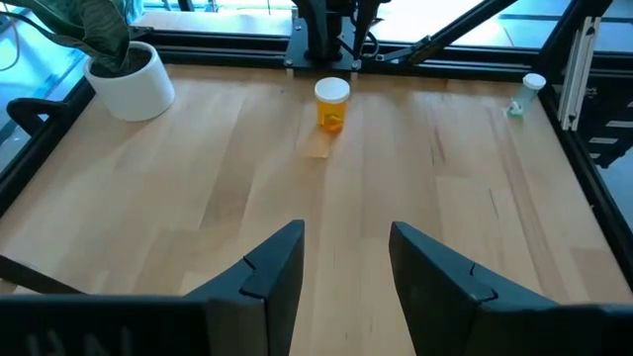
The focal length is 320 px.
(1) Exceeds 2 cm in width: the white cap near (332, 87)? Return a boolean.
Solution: True
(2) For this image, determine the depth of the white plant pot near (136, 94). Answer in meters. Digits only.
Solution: 0.452
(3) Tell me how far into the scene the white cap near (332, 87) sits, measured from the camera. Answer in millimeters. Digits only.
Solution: 423
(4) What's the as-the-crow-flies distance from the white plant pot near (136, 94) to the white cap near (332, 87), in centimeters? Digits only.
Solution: 27.9
